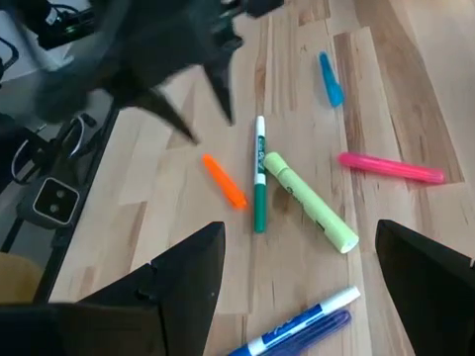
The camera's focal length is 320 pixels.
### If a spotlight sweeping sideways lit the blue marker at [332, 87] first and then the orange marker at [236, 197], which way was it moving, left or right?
Left.

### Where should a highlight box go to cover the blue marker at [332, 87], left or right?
Right.

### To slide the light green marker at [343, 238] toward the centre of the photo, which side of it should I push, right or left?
Right.

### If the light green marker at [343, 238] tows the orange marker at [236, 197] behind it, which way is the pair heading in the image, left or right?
Right.

